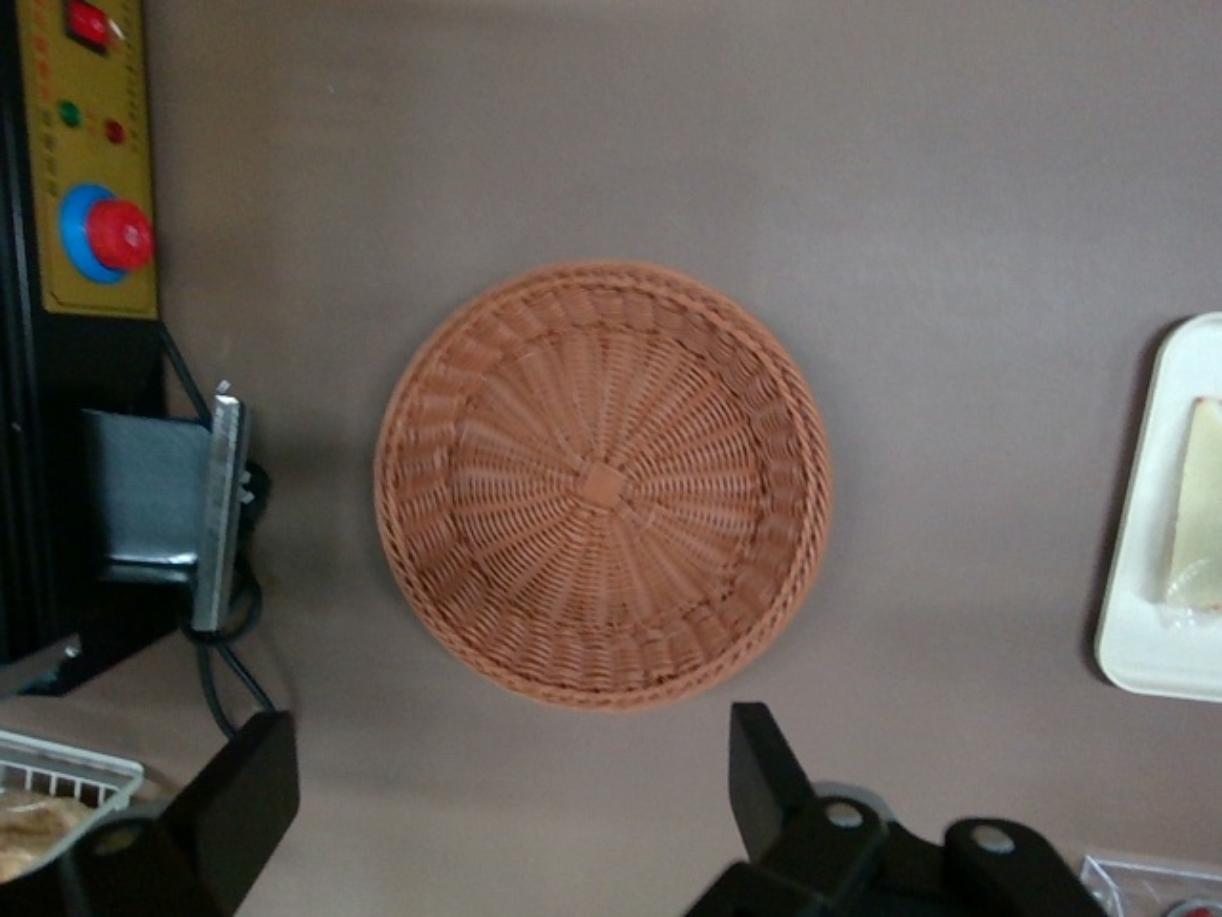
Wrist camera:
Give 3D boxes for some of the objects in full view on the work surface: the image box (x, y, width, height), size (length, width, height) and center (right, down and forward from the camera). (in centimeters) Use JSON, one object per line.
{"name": "round brown wicker basket", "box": [374, 262, 457, 449], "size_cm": [28.3, 28.3, 6.0], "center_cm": [-0.6, 2.1, 50.2]}

